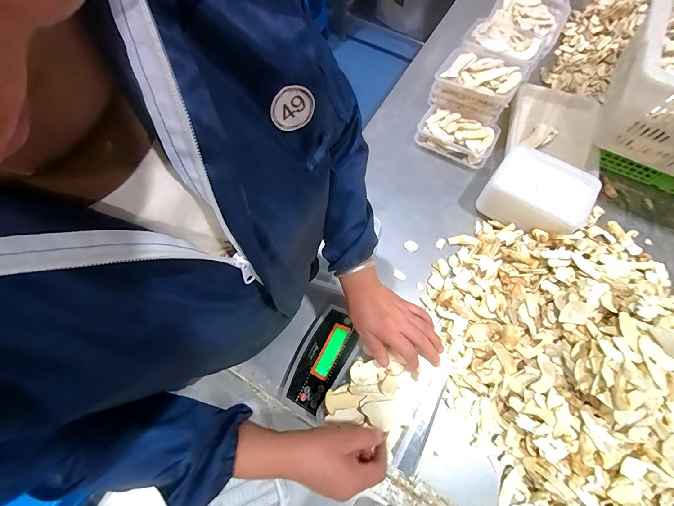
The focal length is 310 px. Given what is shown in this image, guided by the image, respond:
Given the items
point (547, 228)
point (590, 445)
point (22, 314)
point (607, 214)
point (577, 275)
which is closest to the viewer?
point (22, 314)

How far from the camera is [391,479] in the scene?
529 millimetres

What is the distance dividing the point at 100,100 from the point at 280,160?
0.345ft

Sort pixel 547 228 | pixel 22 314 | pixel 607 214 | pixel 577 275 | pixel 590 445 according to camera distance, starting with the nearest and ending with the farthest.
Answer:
1. pixel 22 314
2. pixel 590 445
3. pixel 577 275
4. pixel 547 228
5. pixel 607 214

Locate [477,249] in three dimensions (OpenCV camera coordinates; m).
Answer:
(0.302, -0.007, 0.668)

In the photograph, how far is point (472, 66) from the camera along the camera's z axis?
73.5 centimetres

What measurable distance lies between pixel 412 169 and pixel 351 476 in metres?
0.627

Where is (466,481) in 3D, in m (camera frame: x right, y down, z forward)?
(0.221, 0.389, 0.530)

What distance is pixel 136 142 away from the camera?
6.04 inches

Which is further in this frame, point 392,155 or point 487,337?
point 392,155

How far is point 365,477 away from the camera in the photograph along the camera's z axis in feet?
1.182

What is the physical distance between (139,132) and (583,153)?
0.886 metres

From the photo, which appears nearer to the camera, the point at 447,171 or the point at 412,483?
the point at 412,483

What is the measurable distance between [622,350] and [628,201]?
0.497m

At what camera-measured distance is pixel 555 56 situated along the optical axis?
0.905 metres

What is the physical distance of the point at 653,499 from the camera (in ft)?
1.685

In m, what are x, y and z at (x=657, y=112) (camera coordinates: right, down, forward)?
(0.579, -0.254, 0.563)

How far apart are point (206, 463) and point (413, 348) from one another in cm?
29.5

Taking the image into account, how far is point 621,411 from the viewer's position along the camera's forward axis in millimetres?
433

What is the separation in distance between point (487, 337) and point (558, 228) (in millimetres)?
252

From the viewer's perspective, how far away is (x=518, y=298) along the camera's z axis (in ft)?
1.844

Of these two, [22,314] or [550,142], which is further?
[550,142]

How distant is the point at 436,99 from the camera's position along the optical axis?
31.38 inches
